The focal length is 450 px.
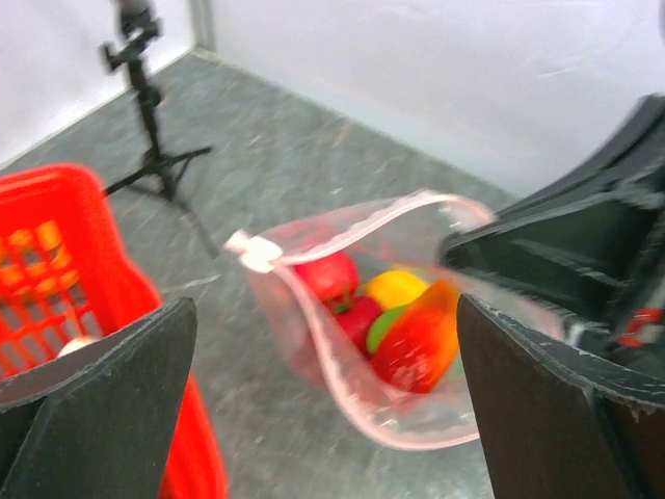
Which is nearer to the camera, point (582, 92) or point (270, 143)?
point (582, 92)

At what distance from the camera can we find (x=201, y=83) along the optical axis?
0.72m

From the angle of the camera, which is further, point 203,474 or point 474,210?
point 474,210

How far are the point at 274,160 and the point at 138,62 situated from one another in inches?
9.73

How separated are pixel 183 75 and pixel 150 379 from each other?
0.73 metres

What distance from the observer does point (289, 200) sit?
596 millimetres

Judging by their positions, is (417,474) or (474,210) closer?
(474,210)

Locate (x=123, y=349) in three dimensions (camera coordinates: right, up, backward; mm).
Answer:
(-46, -22, -99)

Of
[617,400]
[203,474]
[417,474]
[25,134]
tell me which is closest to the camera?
[617,400]

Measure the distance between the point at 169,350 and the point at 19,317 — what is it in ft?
0.90

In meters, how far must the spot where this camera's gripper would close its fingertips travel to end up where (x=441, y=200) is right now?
0.09

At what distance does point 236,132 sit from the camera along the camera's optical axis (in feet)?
2.18

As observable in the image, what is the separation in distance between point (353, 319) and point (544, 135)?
0.40 m

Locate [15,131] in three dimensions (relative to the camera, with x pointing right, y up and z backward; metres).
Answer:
(-0.427, 0.159, -0.598)

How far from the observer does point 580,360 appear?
0.09 meters

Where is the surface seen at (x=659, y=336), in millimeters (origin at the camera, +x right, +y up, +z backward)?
(141, -37, -192)

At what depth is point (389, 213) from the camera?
8.19 inches

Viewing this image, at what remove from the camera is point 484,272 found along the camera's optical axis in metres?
0.22

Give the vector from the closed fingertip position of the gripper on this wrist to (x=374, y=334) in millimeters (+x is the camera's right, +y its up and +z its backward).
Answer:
(40, -56, -251)

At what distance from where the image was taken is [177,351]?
0.13m

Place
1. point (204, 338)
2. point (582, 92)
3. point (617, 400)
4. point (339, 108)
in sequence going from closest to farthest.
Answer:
1. point (617, 400)
2. point (204, 338)
3. point (582, 92)
4. point (339, 108)

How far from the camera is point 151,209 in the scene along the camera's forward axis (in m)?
0.56

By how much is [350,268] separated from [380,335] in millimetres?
87

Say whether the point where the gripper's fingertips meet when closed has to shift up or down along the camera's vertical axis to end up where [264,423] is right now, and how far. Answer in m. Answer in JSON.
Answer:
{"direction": "down", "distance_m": 0.147}

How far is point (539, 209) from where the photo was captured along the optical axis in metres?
0.20

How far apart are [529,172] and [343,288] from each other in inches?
14.76

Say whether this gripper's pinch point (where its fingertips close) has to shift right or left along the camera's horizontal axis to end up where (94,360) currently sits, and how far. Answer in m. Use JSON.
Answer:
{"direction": "left", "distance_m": 0.047}
